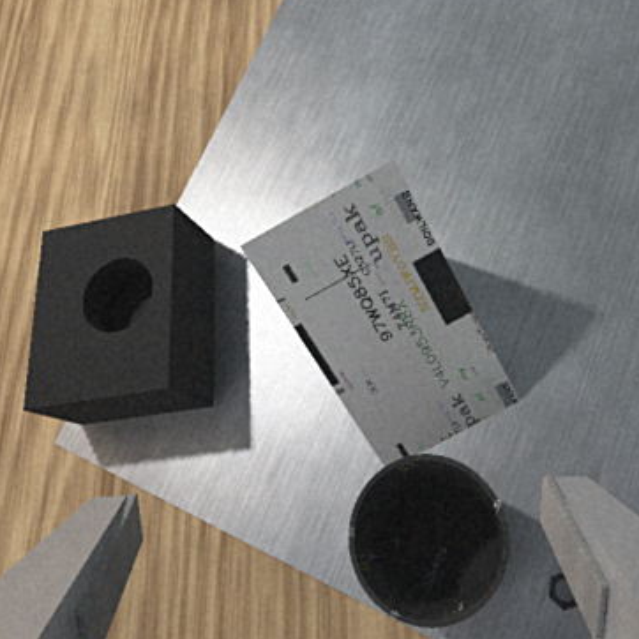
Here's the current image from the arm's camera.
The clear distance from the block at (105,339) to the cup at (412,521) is 0.102 m.
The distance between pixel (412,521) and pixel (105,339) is 0.167 m.
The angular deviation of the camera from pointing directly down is 25°.
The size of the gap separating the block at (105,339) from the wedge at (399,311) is 0.058 m.
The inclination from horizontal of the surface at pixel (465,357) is 49°.
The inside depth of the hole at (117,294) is 0.026 m.
